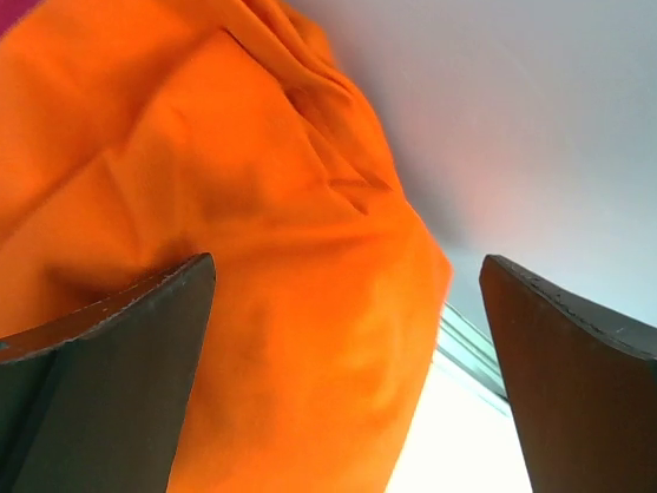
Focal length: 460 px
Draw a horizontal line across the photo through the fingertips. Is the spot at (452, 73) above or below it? Above
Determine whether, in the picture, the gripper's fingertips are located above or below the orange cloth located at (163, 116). Below
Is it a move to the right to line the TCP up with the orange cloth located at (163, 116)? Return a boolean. False
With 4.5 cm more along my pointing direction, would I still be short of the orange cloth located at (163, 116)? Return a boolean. False
